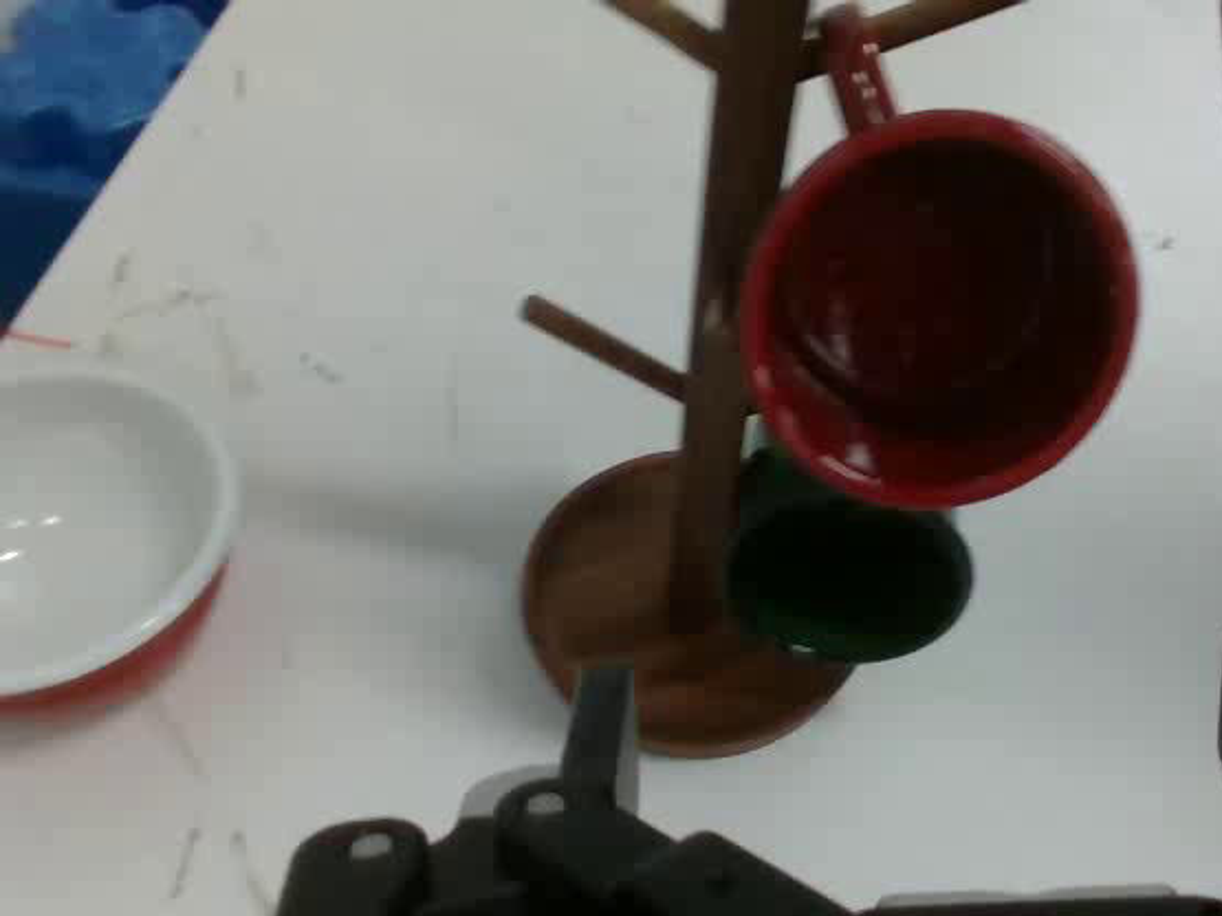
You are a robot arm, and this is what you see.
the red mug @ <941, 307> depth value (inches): 15.9
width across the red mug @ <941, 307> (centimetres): 9.4
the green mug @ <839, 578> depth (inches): 19.6
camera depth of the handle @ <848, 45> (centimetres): 32.8
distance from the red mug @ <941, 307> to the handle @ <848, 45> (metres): 0.099
